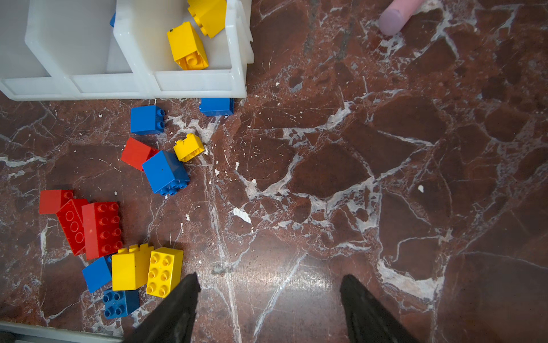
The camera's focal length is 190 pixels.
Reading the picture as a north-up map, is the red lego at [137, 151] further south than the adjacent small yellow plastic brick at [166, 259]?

no

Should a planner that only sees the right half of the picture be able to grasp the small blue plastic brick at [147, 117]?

no

